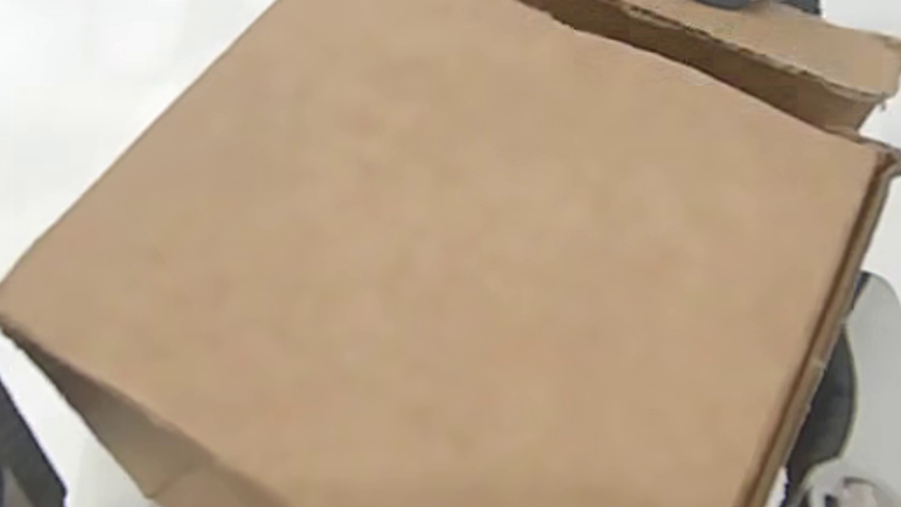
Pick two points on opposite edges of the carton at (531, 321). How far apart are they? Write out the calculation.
Actual size ≈ 8.9 cm
Endpoints: (119, 155), (799, 429)
Apparent size = √((799 − 119)² + (429 − 155)²) = 733 px
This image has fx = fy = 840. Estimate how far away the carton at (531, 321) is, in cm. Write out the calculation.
Depth = focal length × actual size / apparent size = 840 × 8.9 / 733 = 10.2 cm
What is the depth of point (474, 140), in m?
0.111
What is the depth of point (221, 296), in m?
0.097
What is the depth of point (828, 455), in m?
0.092
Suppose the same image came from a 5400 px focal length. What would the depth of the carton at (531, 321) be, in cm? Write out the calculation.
Depth = focal length × actual size / apparent size = 5400 × 8.9 / 733 = 65.6 cm
